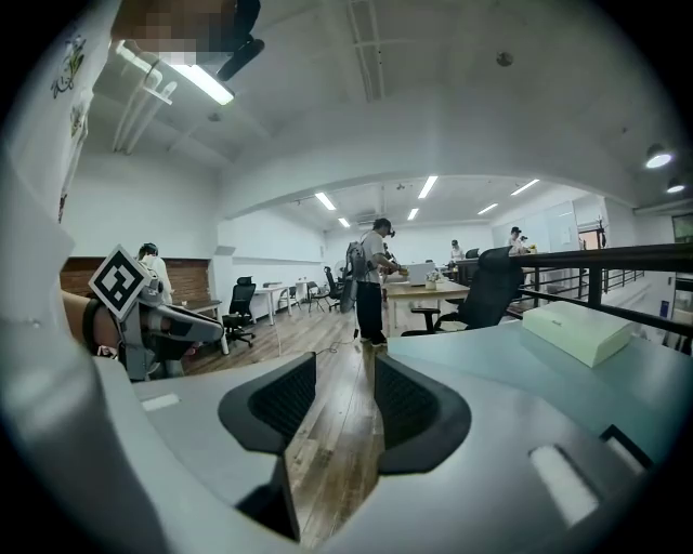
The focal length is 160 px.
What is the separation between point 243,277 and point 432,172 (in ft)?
10.204

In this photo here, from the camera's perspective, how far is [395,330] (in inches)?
91.37

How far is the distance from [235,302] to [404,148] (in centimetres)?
315.3

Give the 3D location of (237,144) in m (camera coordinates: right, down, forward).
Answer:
(-1.725, -2.147, 1.937)

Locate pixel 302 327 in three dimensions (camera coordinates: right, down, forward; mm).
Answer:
(-748, 936, 2850)

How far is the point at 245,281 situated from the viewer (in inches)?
97.18

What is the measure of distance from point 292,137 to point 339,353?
3.012 meters

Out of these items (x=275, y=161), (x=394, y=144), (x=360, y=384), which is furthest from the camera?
(x=275, y=161)

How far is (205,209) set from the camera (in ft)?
6.758

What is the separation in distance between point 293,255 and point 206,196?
8.415 feet

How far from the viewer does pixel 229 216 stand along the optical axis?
2.292m

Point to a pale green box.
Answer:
(575, 328)

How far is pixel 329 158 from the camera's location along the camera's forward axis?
180.8 centimetres

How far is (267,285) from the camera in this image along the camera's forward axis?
3.461m

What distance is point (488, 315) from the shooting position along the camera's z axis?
30.97 inches

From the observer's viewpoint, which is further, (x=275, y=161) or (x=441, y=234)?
(x=441, y=234)

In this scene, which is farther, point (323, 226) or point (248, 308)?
point (323, 226)

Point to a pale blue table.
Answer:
(520, 363)

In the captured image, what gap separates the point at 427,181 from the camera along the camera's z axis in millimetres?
3074
